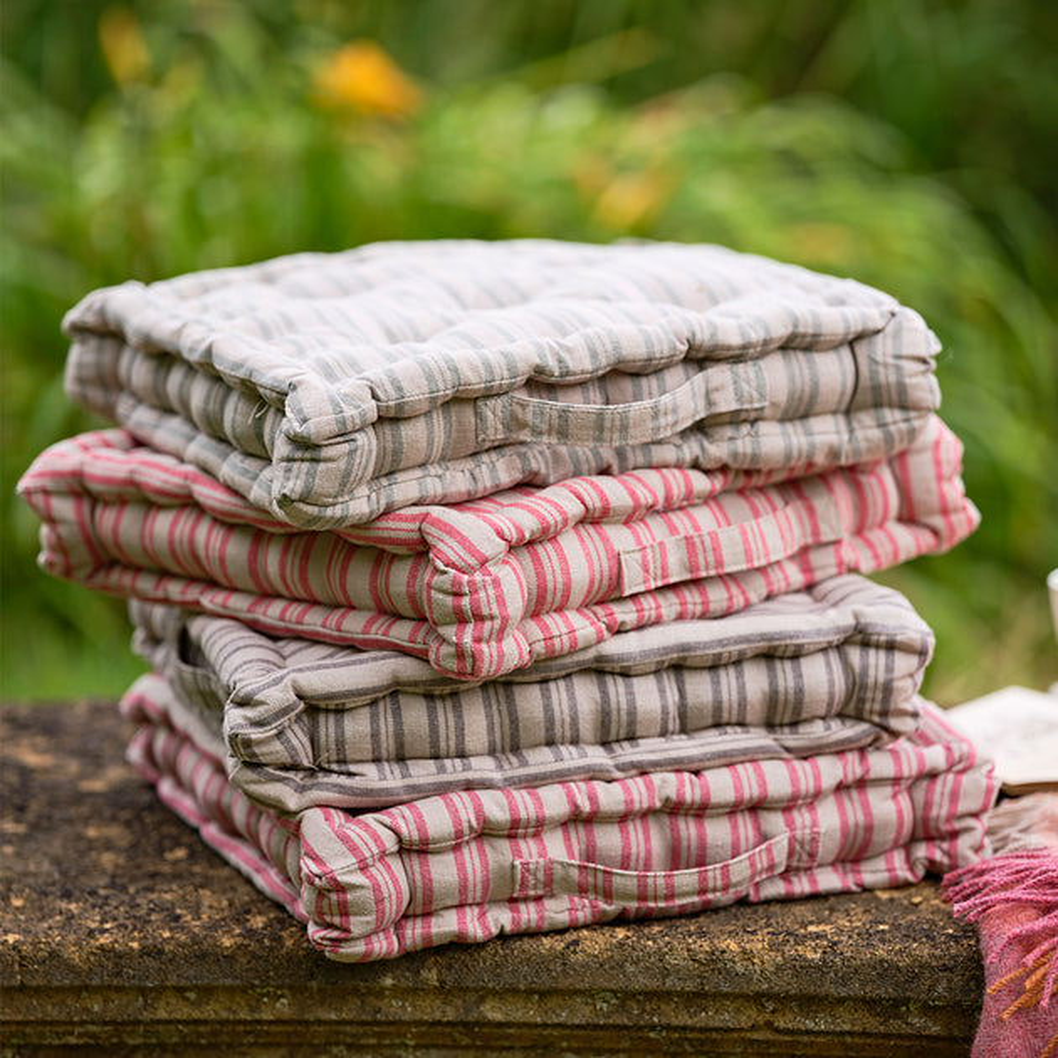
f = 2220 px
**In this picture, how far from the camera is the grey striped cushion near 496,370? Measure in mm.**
1127

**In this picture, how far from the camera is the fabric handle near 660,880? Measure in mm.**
1179

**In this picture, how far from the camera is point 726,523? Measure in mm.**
1220

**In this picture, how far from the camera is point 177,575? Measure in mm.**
1258

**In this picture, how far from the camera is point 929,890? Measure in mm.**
1229

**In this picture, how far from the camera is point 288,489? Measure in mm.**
1084

